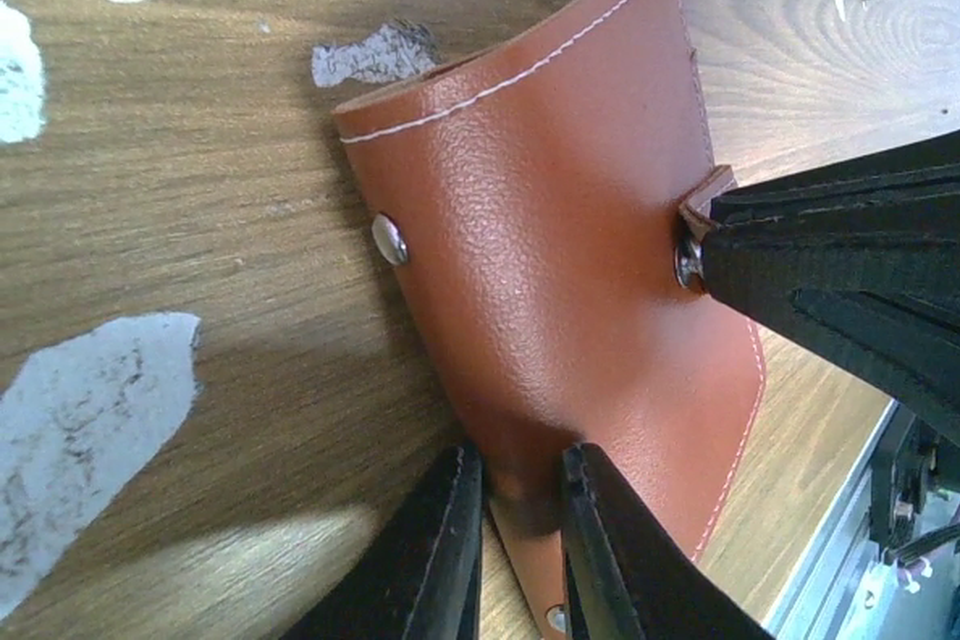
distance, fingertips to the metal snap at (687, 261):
4.9 cm
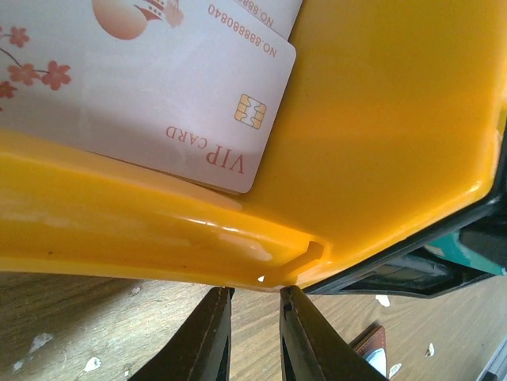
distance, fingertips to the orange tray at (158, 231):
4.8 cm
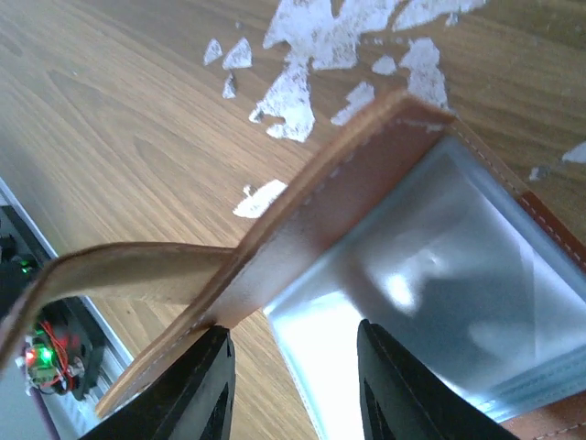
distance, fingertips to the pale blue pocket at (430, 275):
4.3 cm
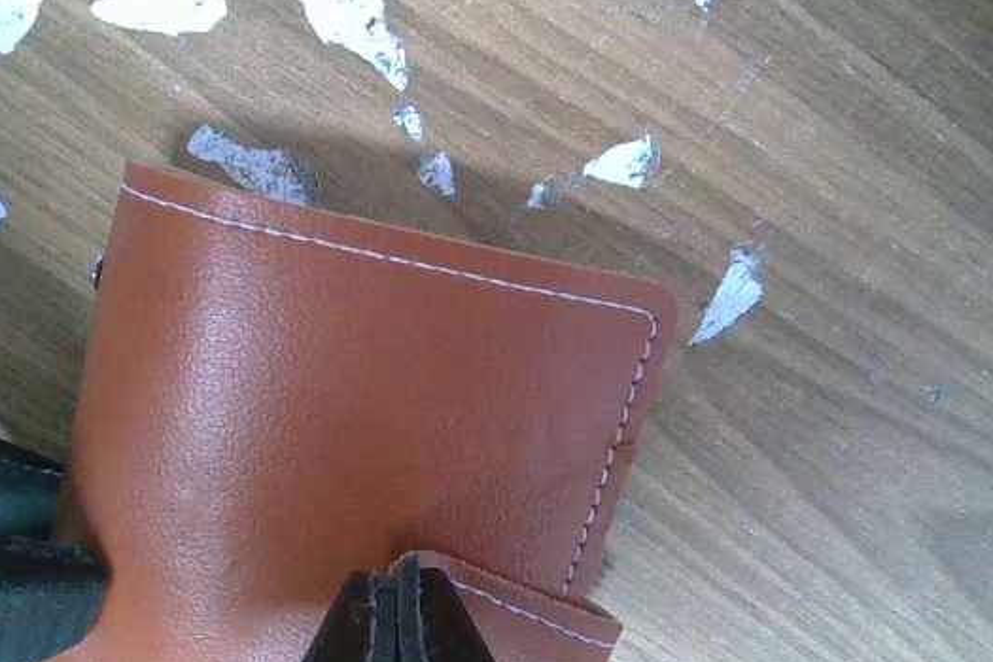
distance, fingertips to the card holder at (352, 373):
3.1 cm
